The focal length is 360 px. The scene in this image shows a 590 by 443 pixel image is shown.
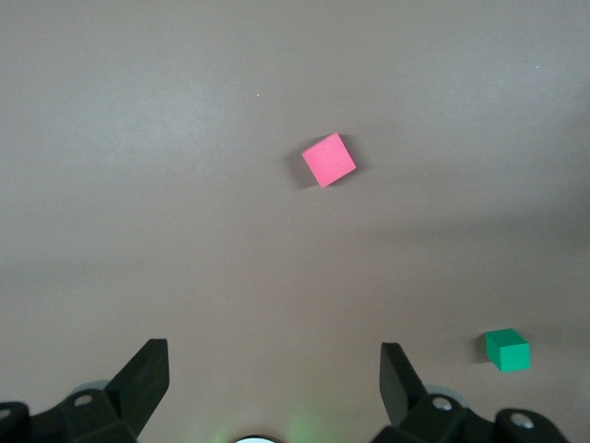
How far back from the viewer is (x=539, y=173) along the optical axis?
23.17 inches

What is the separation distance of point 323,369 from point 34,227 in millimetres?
571

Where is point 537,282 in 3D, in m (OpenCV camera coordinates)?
(0.428, 0.107, 0.629)

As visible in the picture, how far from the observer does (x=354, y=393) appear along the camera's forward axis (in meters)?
0.678

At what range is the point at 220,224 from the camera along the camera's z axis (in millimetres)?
613

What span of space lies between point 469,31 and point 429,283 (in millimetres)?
409

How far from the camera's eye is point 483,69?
0.556 m

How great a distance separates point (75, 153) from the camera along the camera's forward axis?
59.1 centimetres

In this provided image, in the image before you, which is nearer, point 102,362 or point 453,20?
point 453,20

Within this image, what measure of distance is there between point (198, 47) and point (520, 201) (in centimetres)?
57.7

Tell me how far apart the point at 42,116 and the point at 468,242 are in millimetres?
732

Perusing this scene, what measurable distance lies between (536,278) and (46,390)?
93.1 cm

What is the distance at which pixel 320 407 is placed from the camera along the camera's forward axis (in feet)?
2.249

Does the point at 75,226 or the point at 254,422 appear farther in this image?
the point at 254,422

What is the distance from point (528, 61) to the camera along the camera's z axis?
1.814ft

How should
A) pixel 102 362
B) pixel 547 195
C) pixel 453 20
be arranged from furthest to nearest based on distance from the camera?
pixel 102 362
pixel 547 195
pixel 453 20

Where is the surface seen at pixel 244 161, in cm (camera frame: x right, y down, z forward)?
(-8.2, -9.7, 59.0)

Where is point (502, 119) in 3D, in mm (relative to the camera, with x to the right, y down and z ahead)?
(331, -162, 571)

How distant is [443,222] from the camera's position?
1.993ft

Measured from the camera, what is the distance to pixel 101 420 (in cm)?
9.4

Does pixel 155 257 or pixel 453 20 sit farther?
pixel 155 257

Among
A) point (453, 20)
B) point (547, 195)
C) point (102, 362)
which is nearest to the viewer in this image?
point (453, 20)

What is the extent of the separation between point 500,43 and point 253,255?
1.678 ft
